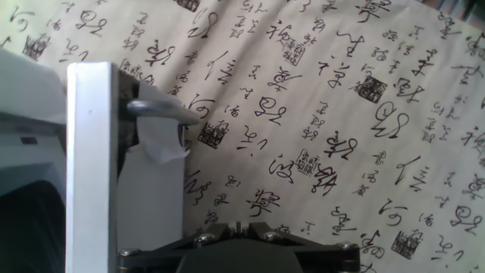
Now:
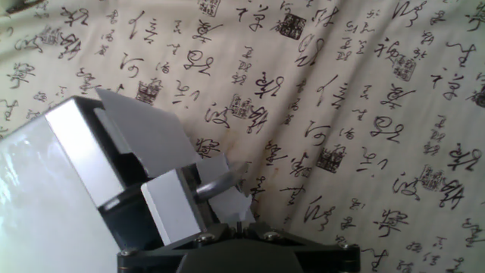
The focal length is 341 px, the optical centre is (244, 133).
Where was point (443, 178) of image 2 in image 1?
[318, 164]
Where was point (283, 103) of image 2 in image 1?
[171, 73]
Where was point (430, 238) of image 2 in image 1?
[298, 222]
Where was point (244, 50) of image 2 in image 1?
[139, 16]
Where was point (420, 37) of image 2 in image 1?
[312, 23]
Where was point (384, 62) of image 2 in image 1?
[275, 44]
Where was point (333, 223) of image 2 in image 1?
[208, 198]
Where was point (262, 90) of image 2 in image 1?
[153, 58]
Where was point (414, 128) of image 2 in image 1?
[296, 112]
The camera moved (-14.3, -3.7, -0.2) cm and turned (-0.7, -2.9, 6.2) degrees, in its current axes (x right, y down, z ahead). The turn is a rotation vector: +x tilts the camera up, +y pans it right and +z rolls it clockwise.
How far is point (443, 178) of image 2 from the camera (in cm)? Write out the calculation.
In image 1: (318, 164)
Lens distortion: small
Corrected for the turn = (318, 164) rotated by (0.7, 2.9, -6.2) degrees = (339, 151)
Disparity in x = 339 − 443 = -104 px
Pixels from centre = 339 − 244 = 95 px
Depth = (focal length × move right − pixels from centre × move ahead) ÷ disparity = (341 × (-14.3) − 95 × (-0.2)) ÷ (-104) = (-4876.3 − (-19)) ÷ (-104) = -4857.3 ÷ (-104) = 46.7 cm
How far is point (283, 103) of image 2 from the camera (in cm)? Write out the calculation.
In image 1: (171, 73)
Lens distortion: small
Corrected for the turn = (171, 73) rotated by (0.7, 2.9, -6.2) degrees = (183, 77)
Disparity in x = 183 − 283 = -100 px
Pixels from centre = 183 − 244 = -61 px
Depth = (focal length × move right − pixels from centre × move ahead) ÷ disparity = (341 × (-14.3) − (-61) × (-0.2)) ÷ (-100) = (-4876.3 − 12.2) ÷ (-100) = -4888.5 ÷ (-100) = 48.9 cm
